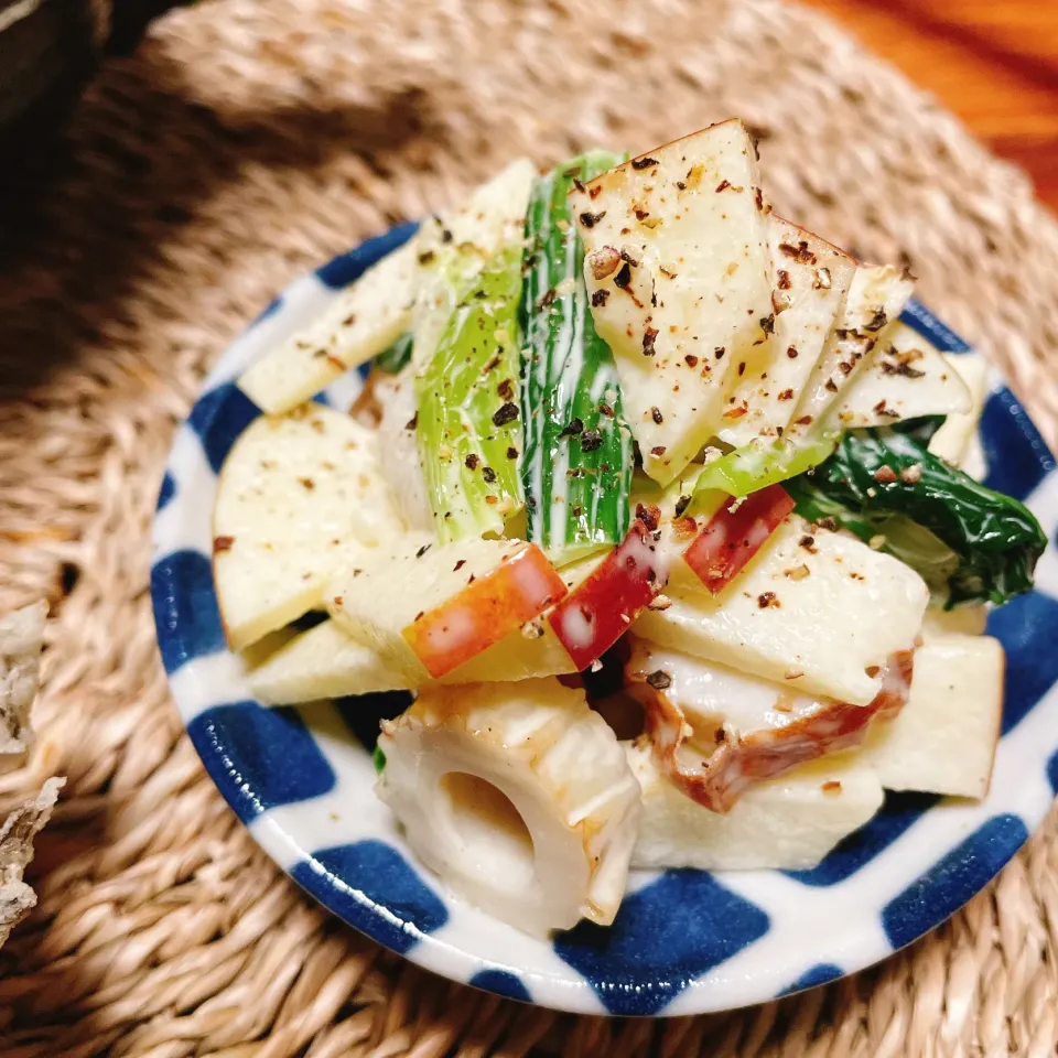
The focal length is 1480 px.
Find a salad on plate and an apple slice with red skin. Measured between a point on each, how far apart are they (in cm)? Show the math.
Salad on plate: pixel (629, 536), depth ~ 16.4 cm
Apple slice with red skin: pixel (485, 611), depth ~ 15.3 cm
Difference in the image plane ~ 1.7 cm
Depth difference = 16.4 - 15.3 = 1.1 cm
Straight-line distance = sqrt(difference in the image plane**2 + depth difference**2) = sqrt(1.7**2 + 1.1**2) = 2.0 cm
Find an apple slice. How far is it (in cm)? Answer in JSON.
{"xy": [679, 284], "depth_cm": 16.9}
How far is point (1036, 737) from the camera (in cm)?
18.3
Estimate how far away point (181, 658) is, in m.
0.182
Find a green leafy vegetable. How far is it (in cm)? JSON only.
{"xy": [568, 386], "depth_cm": 17.3}
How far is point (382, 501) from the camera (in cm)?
19.2
